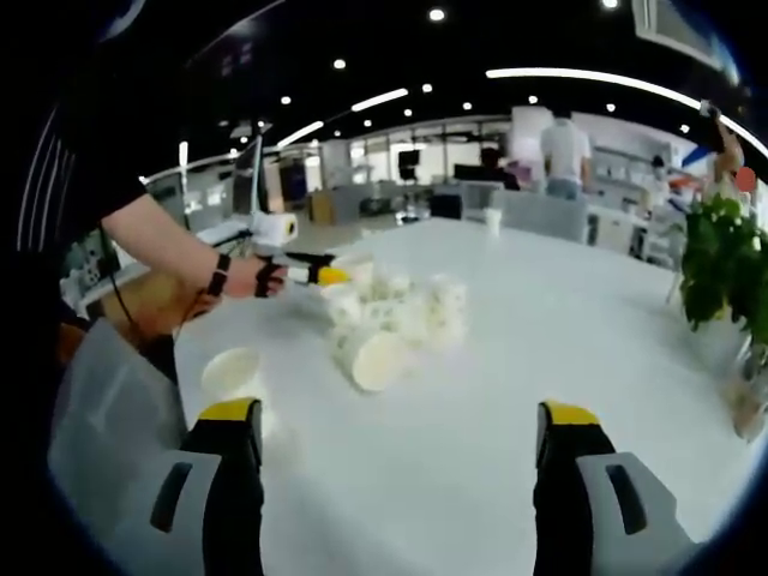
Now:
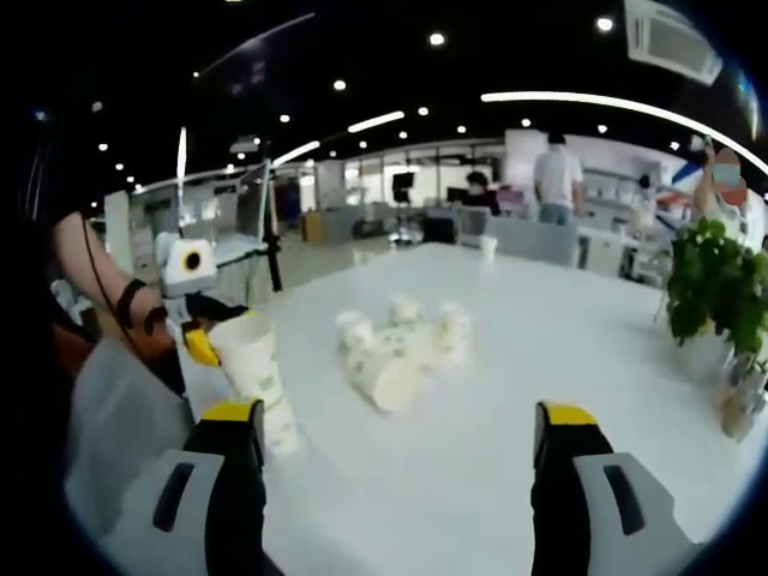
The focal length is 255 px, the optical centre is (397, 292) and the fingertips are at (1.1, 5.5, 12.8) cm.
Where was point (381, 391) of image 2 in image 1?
[361, 369]
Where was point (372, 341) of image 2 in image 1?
[358, 314]
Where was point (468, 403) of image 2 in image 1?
[460, 383]
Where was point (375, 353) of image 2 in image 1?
[360, 327]
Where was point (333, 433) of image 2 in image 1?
[311, 413]
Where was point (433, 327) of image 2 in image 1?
[425, 299]
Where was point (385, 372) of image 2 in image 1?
[365, 349]
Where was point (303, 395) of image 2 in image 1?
[284, 372]
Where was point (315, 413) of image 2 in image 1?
[291, 390]
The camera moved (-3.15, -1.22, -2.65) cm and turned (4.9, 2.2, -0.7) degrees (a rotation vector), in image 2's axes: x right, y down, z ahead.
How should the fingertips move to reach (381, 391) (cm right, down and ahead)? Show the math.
In image 1: (361, 369)
Lens distortion: small
With the camera's turn undone = (361, 369) rotated by (-4.9, -2.2, 0.7) degrees = (349, 394)
Disparity in x = 349 − 381 = -32 px
Pixels from centre = 349 − 397 = -48 px
Depth = (focal length × move right − pixels from centre × move ahead) ÷ disparity = (255 × (-3.15) − (-48) × (-2.65)) ÷ (-32) = (-803.25 − 127.2) ÷ (-32) = -930.45 ÷ (-32) = 29.1 cm
Right of the camera ≈ -2.0 cm
Down from the camera ≈ 12.0 cm
From the fingertips = (right, down, depth) − fingertips = (-2.0, 12.0, 29.1) − (1.1, 5.5, 12.8) = (-3.1, 6.5, 16.3) cm
Between the fingers? no
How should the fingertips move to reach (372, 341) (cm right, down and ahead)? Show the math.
In image 1: (358, 314)
Lens distortion: small
With the camera's turn undone = (358, 314) rotated by (-4.9, -2.2, 0.7) degrees = (347, 336)
Disparity in x = 347 − 372 = -25 px
Pixels from centre = 347 − 397 = -50 px
Depth = (focal length × move right − pixels from centre × move ahead) ÷ disparity = (255 × (-3.15) − (-50) × (-2.65)) ÷ (-25) = (-803.25 − 132.5) ÷ (-25) = -935.75 ÷ (-25) = 37.4 cm
Right of the camera = (x − centre x) × depth ÷ focal length = (372 − 397) × 37.4 ÷ 255 = -3.7 cm
Down from the camera = (y − centre y) × depth ÷ focal length = (341 − 292) × 37.4 ÷ 255 = 7.2 cm
From the fingertips = (right, down, depth) − fingertips = (-3.7, 7.2, 37.4) − (1.1, 5.5, 12.8) = (-4.8, 1.7, 24.6) cm
Between the fingers? no
